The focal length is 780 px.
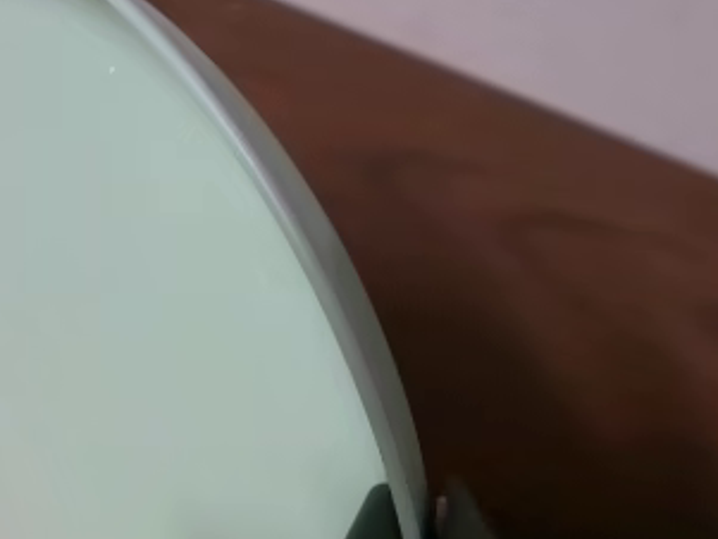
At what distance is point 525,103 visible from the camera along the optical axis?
18.84 inches

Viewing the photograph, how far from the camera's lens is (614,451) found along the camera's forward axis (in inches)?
13.05

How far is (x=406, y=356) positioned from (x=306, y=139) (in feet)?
0.517

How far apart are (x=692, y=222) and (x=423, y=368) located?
0.593 ft

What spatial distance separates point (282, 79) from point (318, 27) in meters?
0.061

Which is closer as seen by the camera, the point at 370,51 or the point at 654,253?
the point at 654,253

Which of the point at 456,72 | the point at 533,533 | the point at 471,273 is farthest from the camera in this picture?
the point at 456,72

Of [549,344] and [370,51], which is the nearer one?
[549,344]

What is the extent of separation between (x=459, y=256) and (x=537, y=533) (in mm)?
146

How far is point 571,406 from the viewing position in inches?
13.58

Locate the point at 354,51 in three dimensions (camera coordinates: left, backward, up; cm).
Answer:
(0.2, -50.6, 14.3)

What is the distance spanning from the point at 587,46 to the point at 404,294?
0.183 m

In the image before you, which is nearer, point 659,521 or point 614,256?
point 659,521

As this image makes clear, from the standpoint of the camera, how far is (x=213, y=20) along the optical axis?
524 mm

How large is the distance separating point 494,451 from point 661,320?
0.115 meters

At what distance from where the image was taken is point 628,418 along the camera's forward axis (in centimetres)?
34.2

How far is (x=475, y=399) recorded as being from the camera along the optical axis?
0.347 metres

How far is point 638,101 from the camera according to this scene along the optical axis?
1.443 feet

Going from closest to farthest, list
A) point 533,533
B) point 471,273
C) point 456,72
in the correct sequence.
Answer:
point 533,533
point 471,273
point 456,72

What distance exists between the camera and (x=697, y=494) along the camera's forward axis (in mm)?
319

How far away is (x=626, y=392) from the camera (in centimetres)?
35.0

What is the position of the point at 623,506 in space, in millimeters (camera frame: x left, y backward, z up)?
(-110, -316, -99)

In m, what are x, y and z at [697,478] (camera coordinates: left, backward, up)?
(-0.145, -0.324, -0.089)
